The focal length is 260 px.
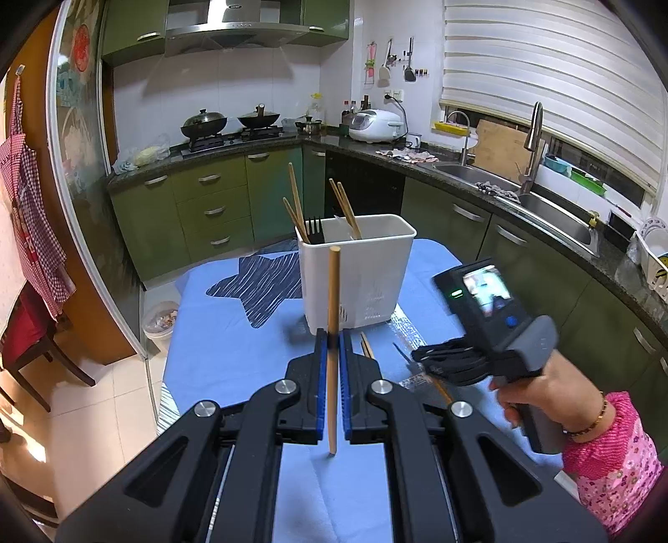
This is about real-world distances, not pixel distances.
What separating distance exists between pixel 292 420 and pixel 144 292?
1.88 m

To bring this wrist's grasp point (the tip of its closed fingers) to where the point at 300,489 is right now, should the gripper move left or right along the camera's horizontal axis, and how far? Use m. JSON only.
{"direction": "left", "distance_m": 0.032}

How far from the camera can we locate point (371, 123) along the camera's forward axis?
4.222ft

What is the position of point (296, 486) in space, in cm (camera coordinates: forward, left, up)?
(19.9, 3.7, -22.2)

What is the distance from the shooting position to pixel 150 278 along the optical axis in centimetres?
142.7

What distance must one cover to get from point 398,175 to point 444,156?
48.9cm

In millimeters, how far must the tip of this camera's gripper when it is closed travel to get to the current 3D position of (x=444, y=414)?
74

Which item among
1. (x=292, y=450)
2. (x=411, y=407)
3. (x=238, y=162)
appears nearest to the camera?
(x=411, y=407)

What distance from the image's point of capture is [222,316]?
39.5cm

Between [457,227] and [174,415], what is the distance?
0.96 meters

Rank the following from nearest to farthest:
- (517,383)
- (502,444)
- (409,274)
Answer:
(502,444)
(517,383)
(409,274)

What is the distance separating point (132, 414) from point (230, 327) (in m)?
1.03

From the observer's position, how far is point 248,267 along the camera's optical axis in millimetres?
504

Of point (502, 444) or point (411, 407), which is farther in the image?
point (411, 407)

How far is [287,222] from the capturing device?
1.86 m

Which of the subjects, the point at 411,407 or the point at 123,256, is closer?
the point at 411,407

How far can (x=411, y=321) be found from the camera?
39.7cm

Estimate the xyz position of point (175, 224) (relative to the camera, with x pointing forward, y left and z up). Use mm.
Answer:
(1351, 959, 307)

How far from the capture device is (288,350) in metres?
0.35

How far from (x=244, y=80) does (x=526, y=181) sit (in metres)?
1.99

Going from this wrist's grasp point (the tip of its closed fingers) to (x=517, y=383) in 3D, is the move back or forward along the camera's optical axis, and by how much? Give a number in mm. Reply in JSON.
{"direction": "forward", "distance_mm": 22}

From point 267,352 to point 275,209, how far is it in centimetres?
152.8

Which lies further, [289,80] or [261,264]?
[289,80]

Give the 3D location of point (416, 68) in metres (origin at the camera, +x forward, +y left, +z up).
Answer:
(1.174, -0.539, 1.305)

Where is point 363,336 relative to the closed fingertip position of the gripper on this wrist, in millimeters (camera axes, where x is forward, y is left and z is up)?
(240, -47, -57)

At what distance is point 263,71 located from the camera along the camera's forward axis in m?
1.52

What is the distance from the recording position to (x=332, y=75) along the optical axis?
1667 mm
